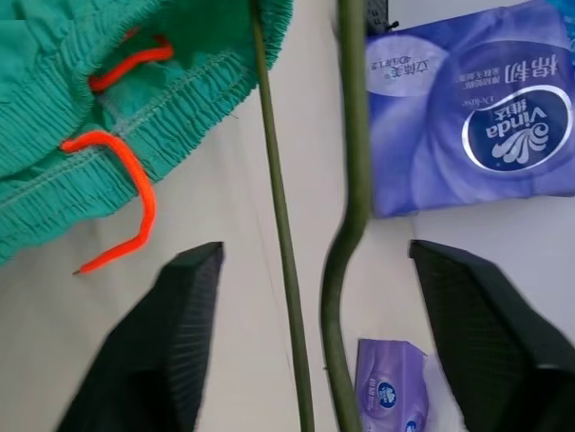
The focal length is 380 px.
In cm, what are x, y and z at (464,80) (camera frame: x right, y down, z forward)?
(21.5, -16.5, 45.6)

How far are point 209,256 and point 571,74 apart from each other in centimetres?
52.1

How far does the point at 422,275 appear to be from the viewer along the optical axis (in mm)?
96

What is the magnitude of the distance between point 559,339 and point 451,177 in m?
0.431

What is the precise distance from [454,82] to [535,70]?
8.8 cm

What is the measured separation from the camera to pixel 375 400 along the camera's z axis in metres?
0.398

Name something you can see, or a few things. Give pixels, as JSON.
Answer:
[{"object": "hanger", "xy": [358, 179]}]

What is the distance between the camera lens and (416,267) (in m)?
0.099

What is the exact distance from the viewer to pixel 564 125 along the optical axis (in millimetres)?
435

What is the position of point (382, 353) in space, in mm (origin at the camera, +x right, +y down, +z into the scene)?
(106, 153, 416)

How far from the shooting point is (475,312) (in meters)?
0.071

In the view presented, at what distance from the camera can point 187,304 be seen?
2.74 inches

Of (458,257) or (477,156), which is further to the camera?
(477,156)

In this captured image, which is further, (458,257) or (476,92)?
(476,92)

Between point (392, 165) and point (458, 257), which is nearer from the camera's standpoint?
point (458, 257)

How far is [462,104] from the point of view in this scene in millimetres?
457

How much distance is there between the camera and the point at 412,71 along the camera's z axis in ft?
1.540

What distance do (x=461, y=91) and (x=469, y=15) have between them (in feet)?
0.307
